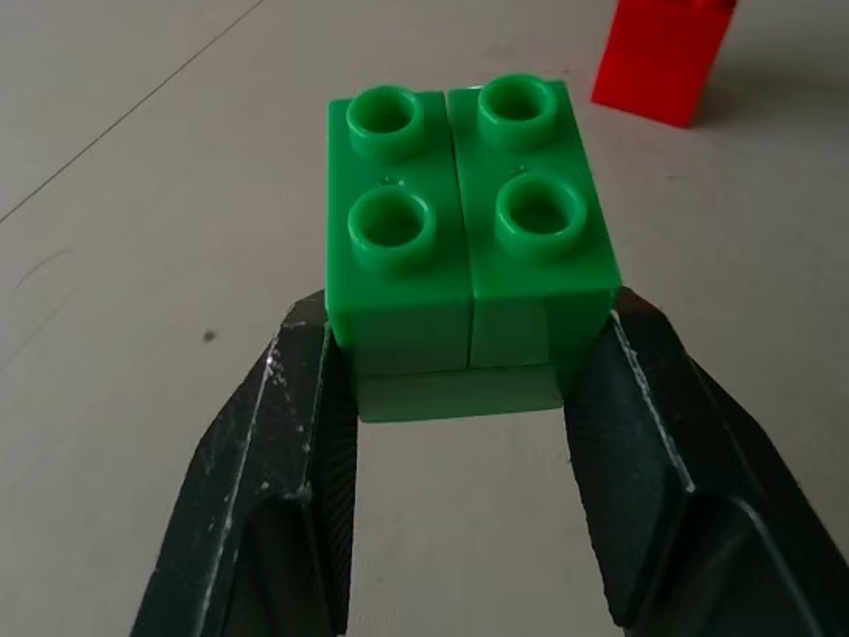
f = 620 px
To reach the small red studded plastic block at pixel [676, 2], the green cube at pixel [396, 251] would have to move horizontally in the image, toward the right.
Compared with the small red studded plastic block at pixel [676, 2], the green cube at pixel [396, 251] is, in distance from the camera, closer.
